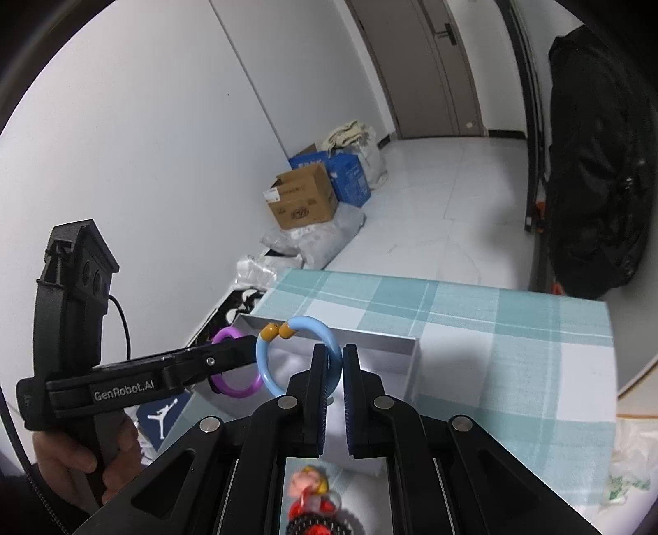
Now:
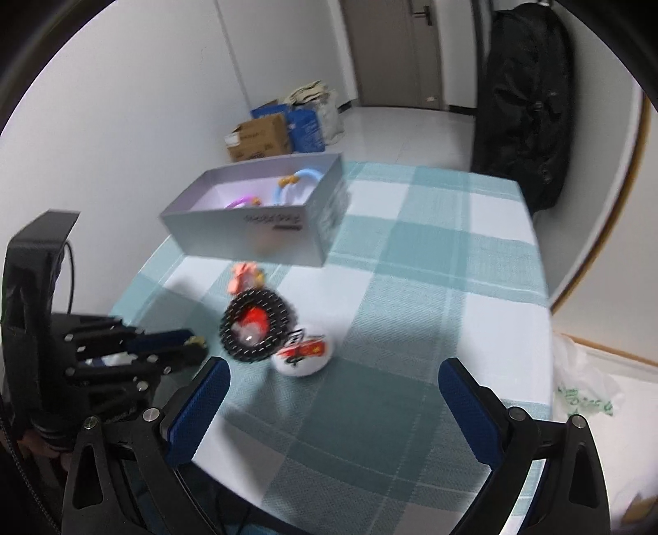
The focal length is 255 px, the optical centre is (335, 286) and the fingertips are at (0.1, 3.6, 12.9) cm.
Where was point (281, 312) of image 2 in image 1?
[347, 530]
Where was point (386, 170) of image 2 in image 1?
[464, 301]
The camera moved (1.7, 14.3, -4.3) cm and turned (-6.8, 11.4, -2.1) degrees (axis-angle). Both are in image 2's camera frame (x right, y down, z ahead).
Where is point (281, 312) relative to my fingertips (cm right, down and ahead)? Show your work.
Match in image 1: (347, 530)
Lens distortion: too large to triangulate
Depth ≈ 16.8 cm
Right of the camera = (x − centre x) × depth ÷ focal length = (281 − 335) × 16.8 ÷ 255 = -3.6 cm
Down from the camera = (y − centre y) × depth ÷ focal length = (312 − 286) × 16.8 ÷ 255 = 1.7 cm
From the fingertips = (right, down, depth) − fingertips = (-3.6, 1.7, 16.8) − (0.1, 3.6, 12.9) = (-3.7, -1.9, 3.9) cm
Between the fingers? no
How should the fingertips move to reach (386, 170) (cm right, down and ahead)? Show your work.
Match in image 1: (464, 301)
Lens distortion: too large to triangulate
Depth ≈ 30.4 cm
Right of the camera ≈ 6.7 cm
Down from the camera ≈ -15.1 cm
From the fingertips = (right, down, depth) − fingertips = (6.7, -15.1, 30.4) − (0.1, 3.6, 12.9) = (6.6, -18.7, 17.5) cm
Between the fingers? no
